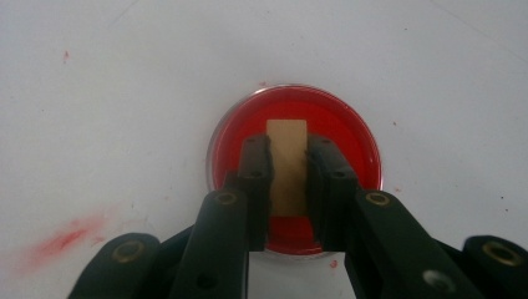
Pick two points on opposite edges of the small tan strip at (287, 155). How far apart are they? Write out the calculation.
True span ≈ 3.5 cm
Opposite edges: (287, 120), (287, 216)
Span in pixels = 216 − 120 = 96 px
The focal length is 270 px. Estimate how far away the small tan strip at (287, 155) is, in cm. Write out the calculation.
Distance from the camera = focal length × true span ÷ span in pixels = 270 × 3.5 ÷ 96 = 9.8 cm
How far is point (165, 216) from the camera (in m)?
0.12
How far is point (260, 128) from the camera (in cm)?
12.3
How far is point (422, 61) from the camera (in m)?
0.16
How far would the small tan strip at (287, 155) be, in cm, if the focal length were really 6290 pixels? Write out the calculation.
Distance from the camera = focal length × true span ÷ span in pixels = 6290 × 3.5 ÷ 96 = 229.3 cm
